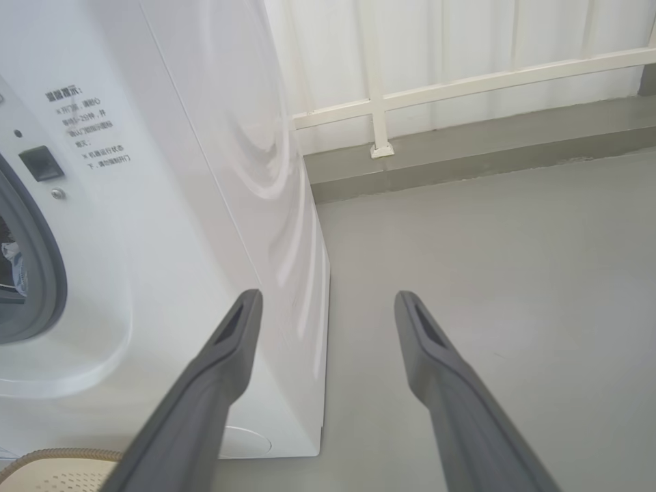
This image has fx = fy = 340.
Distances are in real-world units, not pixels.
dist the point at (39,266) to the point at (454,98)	98.8 centimetres
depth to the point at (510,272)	66.3 centimetres
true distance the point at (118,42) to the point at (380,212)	80.5 centimetres
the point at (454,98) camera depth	92.7 centimetres
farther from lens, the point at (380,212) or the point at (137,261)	the point at (380,212)
